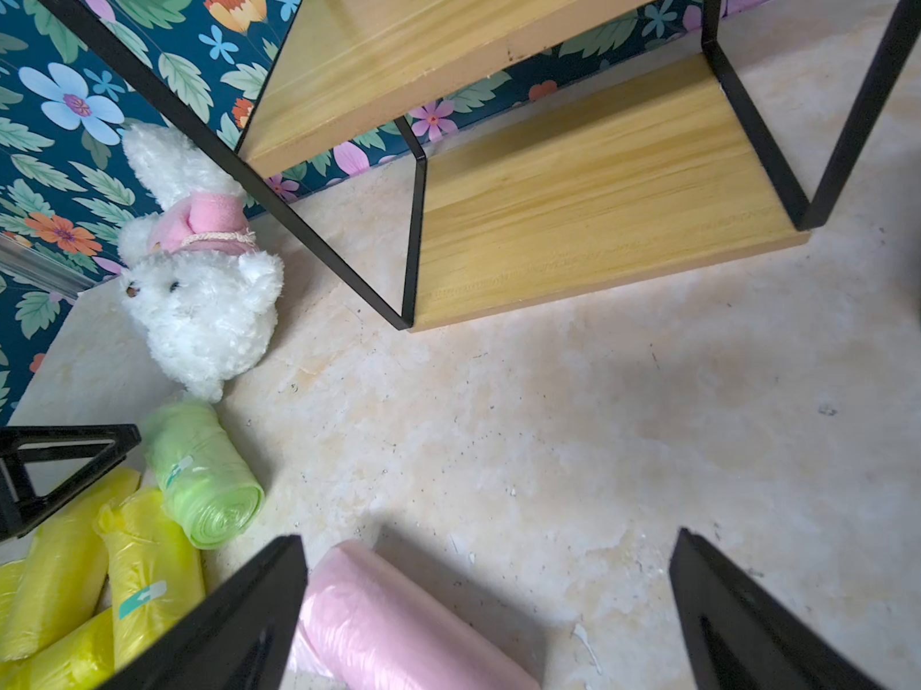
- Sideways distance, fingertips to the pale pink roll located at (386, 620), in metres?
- left by 0.05 metres
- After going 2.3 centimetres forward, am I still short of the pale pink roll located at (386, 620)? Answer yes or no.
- yes
